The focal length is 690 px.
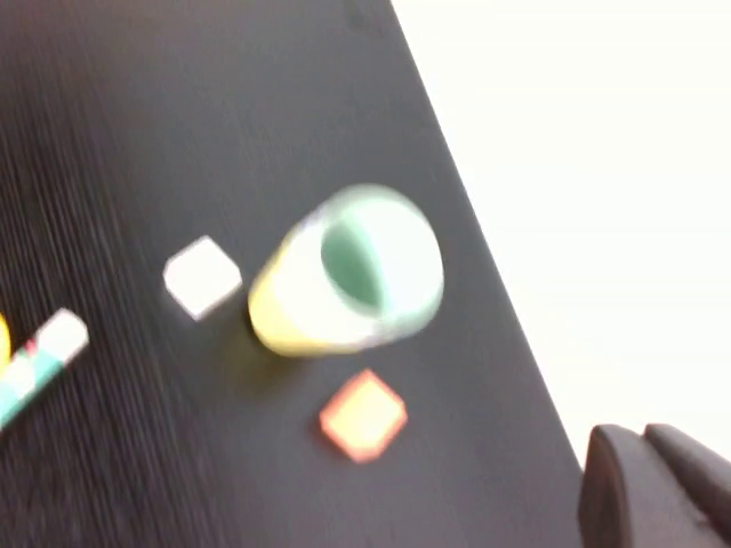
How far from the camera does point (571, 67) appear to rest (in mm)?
631

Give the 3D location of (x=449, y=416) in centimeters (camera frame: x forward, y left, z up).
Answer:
(52.8, -7.1, -10.3)

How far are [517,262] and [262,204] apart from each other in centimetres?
23.2

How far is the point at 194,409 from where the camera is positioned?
45.3 centimetres

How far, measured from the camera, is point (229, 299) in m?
0.487

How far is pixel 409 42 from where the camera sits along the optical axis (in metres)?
0.644

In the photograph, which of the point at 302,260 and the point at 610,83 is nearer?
the point at 302,260

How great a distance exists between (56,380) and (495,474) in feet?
1.042

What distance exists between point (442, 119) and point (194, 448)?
1.191 ft

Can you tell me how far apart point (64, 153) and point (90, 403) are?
0.174 meters

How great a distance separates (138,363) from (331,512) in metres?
0.162

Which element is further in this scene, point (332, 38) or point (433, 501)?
point (332, 38)

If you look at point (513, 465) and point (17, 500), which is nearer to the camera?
point (17, 500)

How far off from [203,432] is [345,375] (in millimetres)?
110

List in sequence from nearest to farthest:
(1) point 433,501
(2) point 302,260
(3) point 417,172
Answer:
(2) point 302,260, (1) point 433,501, (3) point 417,172

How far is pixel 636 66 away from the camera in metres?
0.599

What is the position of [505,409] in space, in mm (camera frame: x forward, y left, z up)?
(549, -118, -101)

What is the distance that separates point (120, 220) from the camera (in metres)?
0.475

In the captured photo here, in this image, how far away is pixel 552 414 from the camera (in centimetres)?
56.5

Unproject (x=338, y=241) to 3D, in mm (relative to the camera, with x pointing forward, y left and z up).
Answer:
(406, 10, 24)

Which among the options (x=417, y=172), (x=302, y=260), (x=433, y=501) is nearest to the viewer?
(x=302, y=260)

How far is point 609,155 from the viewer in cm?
61.3

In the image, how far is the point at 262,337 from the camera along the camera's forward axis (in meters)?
0.483
